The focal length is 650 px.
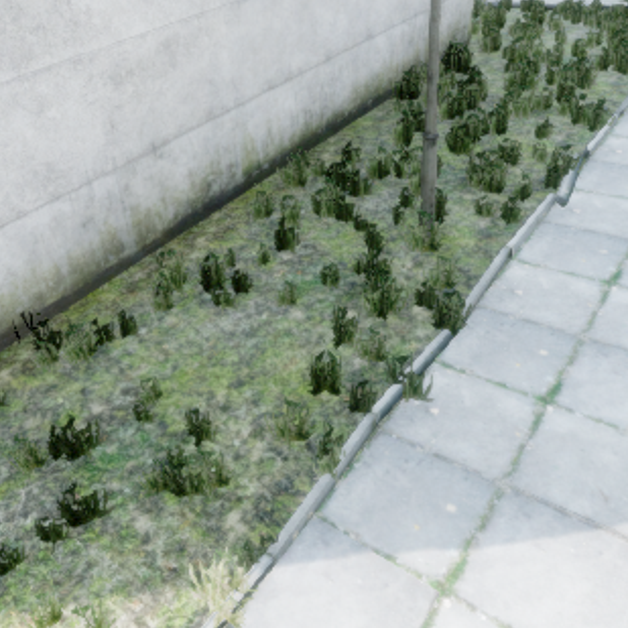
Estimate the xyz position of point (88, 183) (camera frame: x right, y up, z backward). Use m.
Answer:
(-2.52, 1.45, -6.84)

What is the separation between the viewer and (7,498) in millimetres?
5076

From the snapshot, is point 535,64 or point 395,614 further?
point 535,64

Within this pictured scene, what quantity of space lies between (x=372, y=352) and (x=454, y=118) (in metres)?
6.26

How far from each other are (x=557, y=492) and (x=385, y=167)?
18.1ft

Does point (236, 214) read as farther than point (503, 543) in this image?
Yes

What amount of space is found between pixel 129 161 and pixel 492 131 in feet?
19.5

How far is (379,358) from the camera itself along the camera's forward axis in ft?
20.5

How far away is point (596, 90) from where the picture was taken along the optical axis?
11776mm

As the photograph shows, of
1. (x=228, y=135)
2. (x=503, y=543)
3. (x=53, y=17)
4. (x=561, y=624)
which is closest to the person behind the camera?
(x=561, y=624)

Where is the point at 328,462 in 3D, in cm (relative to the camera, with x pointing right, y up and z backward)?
(6, -106, -496)

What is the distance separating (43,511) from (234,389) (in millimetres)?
1904

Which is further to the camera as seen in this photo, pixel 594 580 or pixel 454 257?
pixel 454 257

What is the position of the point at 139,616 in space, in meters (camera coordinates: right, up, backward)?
(-1.17, -1.95, -4.34)

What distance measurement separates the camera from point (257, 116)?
29.5 ft

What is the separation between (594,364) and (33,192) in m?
5.55

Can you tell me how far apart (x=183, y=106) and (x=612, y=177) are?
18.7 ft

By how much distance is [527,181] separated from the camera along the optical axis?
9.08 meters

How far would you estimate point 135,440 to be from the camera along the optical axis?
18.2ft

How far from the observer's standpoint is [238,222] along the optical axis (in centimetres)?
859

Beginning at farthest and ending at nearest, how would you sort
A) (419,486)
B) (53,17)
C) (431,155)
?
(431,155), (53,17), (419,486)

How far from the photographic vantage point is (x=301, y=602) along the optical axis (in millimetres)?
4371

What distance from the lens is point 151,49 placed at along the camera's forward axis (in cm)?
699
